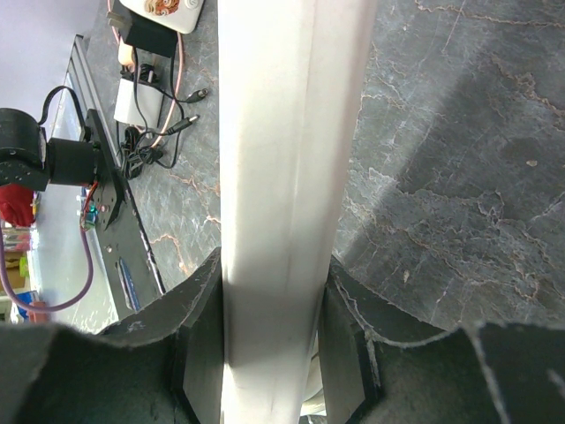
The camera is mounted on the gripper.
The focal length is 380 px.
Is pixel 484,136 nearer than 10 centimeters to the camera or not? no
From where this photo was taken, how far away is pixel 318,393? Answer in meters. 0.184 meters
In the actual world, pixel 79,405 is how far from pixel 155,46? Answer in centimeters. 40.2 centimeters
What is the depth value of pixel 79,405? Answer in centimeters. 3.9 centimeters
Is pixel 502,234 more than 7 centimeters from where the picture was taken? yes
